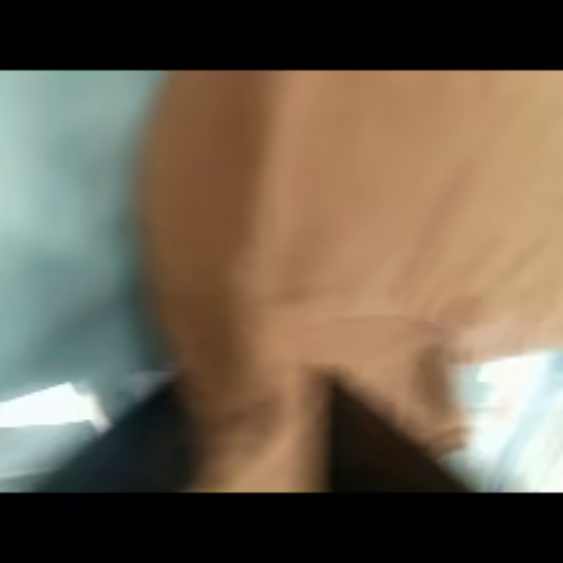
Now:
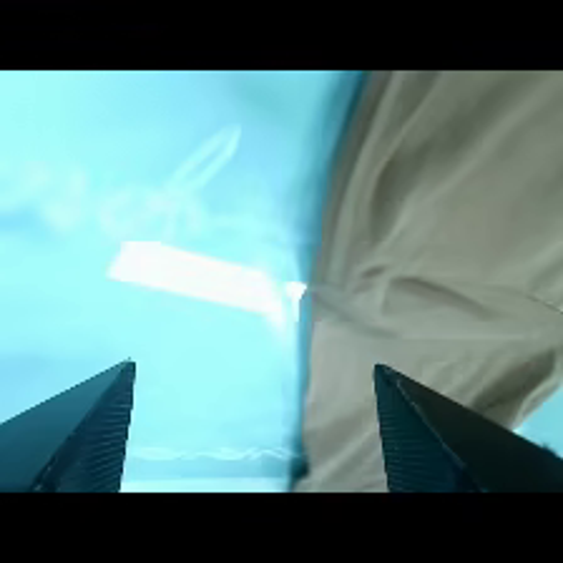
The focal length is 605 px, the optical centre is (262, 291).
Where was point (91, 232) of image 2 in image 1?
out of view
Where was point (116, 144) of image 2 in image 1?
out of view
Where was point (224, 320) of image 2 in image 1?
out of view
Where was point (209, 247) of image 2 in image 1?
out of view
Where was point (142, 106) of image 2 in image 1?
out of view
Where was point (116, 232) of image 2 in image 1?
out of view
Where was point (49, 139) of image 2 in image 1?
out of view
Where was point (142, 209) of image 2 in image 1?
out of view
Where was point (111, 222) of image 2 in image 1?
out of view
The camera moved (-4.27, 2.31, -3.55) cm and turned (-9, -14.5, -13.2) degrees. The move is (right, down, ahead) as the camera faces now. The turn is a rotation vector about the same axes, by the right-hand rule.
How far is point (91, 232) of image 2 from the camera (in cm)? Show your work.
In image 1: out of view, so can't triangulate
Depth by eye ≈ 21.8 cm
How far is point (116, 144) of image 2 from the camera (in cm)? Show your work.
In image 1: out of view, so can't triangulate
Depth by eye ≈ 19.6 cm
